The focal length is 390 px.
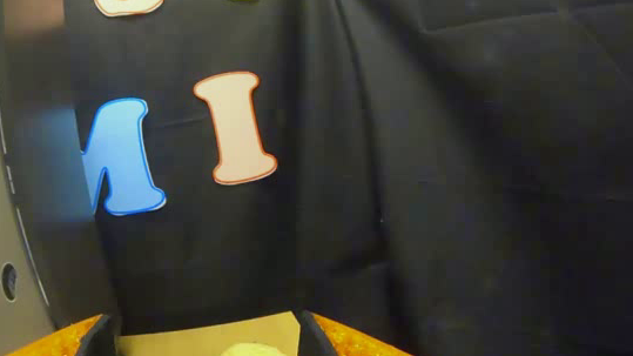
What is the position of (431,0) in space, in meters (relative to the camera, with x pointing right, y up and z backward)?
(0.302, 0.453, -0.768)

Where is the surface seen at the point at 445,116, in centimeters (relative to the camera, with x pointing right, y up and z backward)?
(29.9, 14.8, -80.6)

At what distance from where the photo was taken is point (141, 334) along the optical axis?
812mm

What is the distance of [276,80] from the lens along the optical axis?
941 mm

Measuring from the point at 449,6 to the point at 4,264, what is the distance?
95.2 centimetres

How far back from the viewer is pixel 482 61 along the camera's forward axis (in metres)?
0.716

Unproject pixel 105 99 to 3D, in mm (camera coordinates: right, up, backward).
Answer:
(-498, 218, -774)

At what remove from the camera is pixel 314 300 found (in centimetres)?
96.0

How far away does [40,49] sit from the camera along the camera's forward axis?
421 mm

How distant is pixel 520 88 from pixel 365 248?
573mm

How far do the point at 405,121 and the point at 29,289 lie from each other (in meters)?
0.833

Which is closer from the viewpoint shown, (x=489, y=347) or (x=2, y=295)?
(x=2, y=295)

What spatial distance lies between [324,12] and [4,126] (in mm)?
872

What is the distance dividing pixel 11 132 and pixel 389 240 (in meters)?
0.859

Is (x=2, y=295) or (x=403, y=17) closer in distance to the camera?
(x=2, y=295)

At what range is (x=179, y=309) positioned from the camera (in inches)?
33.59

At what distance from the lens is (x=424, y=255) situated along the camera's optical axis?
2.873 feet

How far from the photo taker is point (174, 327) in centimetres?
85.0

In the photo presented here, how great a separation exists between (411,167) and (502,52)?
37.1 centimetres

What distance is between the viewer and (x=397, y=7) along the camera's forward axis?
2.756ft

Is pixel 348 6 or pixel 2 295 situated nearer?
pixel 2 295
